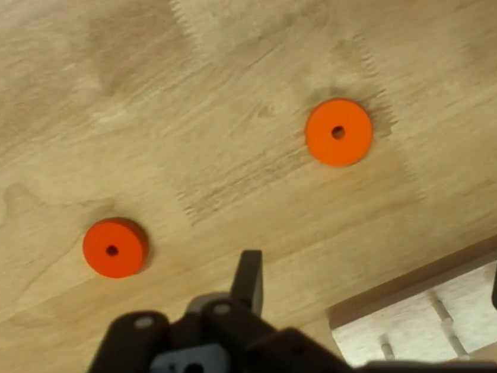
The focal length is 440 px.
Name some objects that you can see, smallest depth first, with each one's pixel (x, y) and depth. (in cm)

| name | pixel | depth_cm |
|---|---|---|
| orange wooden disc | [338, 131] | 24.1 |
| orange wooden disc | [116, 247] | 26.1 |

